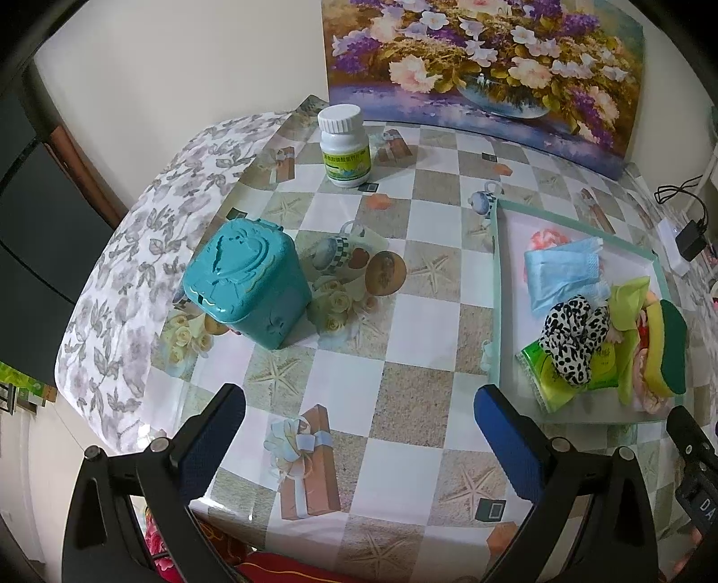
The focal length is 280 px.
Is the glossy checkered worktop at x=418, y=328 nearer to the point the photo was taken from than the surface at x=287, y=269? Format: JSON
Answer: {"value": false}
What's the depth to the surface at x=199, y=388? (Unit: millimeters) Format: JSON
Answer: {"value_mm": 233}
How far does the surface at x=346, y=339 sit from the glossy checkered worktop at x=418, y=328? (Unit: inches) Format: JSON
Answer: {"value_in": 2.5}
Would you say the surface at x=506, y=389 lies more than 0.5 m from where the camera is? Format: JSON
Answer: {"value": false}
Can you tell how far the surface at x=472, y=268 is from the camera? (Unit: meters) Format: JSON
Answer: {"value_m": 0.263}
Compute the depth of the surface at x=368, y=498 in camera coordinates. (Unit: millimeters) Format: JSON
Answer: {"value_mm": 178}
